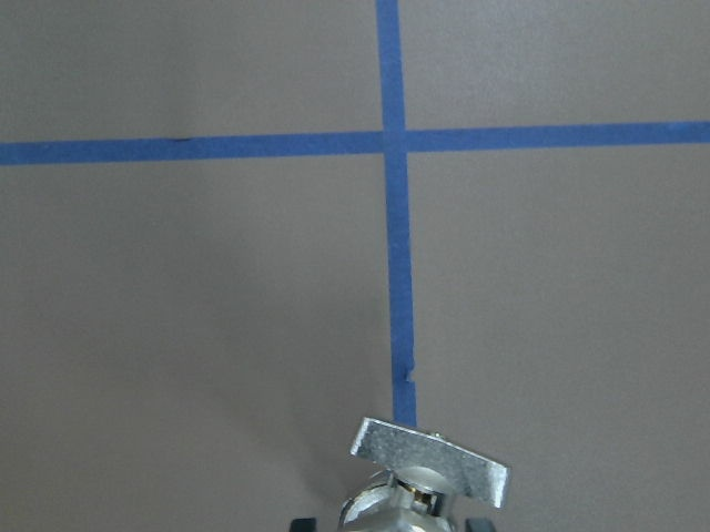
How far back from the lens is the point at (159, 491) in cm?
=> approximately 21.8cm
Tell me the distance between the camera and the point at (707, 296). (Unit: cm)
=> approximately 22.4cm
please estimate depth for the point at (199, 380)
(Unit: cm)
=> approximately 22.0cm
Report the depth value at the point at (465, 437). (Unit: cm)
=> approximately 22.0cm
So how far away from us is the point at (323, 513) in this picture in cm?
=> approximately 21.7cm
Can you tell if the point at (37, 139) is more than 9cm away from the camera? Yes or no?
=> yes
